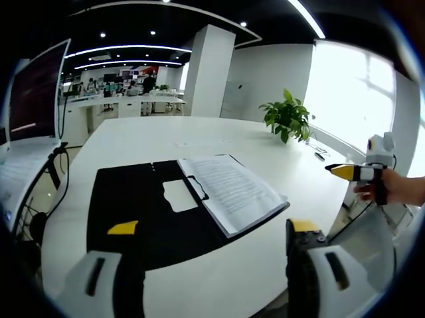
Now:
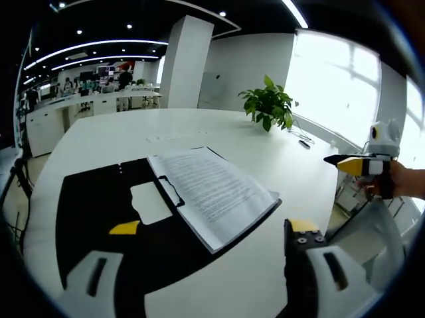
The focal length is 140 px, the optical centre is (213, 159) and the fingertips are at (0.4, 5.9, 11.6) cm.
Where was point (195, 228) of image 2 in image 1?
[216, 217]
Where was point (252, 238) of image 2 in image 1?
[260, 230]
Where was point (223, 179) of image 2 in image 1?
[241, 182]
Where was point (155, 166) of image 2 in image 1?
[184, 167]
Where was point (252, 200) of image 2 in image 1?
[264, 201]
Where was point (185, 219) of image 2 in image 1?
[208, 210]
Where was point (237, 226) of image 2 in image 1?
[250, 219]
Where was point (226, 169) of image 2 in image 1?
[244, 175]
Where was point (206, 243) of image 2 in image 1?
[224, 229]
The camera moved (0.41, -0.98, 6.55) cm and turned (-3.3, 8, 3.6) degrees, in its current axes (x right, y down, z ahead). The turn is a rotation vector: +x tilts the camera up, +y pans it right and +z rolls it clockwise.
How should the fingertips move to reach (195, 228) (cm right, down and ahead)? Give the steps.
In image 1: (216, 217)
Lens distortion: too large to triangulate
Depth ~ 20.8 cm
Right of the camera ~ -3.0 cm
Down from the camera ~ 11.4 cm
Offset = (right, down, depth) - fingertips = (-3.0, 11.4, 20.8) - (0.4, 5.9, 11.6) = (-3.4, 5.5, 9.2) cm
Between the fingers? no
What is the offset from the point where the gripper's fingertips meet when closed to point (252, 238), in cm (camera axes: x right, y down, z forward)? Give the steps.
In image 1: (260, 230)
Lens distortion: noticeable, but triangulation still works here
With the camera's turn undone = (260, 230) rotated by (3.3, -8, -3.6) degrees = (242, 215)
Shift in y = 215 - 238 = -23 px
Pixels from centre = 215 - 159 = 56 px
Depth = (focal length * move down - pixels from centre * move ahead) / shift = (140 * (-0.98) - 56 * 6.55) / (-23) = (-137.2 - 366.8) / (-23) = -504 / (-23) = 21.9 cm
Right of the camera ~ 7.0 cm
Down from the camera ~ 14.6 cm
Offset = (right, down, depth) - fingertips = (7.0, 14.6, 21.9) - (0.4, 5.9, 11.6) = (6.6, 8.7, 10.3) cm
Between the fingers? no
